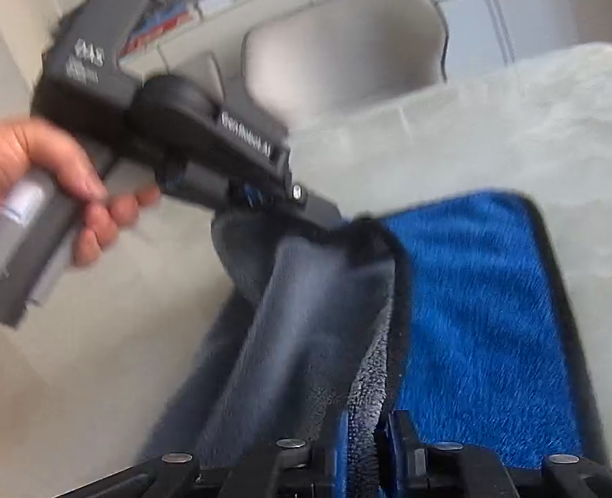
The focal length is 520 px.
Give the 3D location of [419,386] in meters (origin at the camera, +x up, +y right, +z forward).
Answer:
(-0.059, 0.048, 0.215)

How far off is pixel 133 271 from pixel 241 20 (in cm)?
95.8

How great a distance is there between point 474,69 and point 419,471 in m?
1.304

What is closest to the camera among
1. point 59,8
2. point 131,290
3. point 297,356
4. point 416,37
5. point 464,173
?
point 297,356

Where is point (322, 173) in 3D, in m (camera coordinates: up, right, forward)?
(0.071, 0.015, 0.490)

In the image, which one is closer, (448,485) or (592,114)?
(448,485)

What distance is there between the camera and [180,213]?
58.2 centimetres

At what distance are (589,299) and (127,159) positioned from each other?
23.1cm

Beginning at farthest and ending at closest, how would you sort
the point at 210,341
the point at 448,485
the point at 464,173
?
the point at 464,173 → the point at 210,341 → the point at 448,485

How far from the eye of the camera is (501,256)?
0.260m

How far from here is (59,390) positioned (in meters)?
0.365

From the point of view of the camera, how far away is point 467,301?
245 mm

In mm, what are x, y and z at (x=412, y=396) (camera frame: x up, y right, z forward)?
(-62, 44, 211)

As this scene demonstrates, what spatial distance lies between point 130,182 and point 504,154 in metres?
0.266

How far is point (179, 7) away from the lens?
1.441 m

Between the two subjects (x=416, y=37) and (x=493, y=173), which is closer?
(x=493, y=173)

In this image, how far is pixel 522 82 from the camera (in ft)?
1.621

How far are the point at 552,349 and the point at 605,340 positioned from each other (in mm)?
24

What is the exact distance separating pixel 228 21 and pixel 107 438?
1185mm

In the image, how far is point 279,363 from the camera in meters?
0.185

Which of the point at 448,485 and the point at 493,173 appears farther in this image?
the point at 493,173

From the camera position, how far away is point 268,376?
7.09 inches

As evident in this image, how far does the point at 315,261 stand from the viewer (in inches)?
9.10
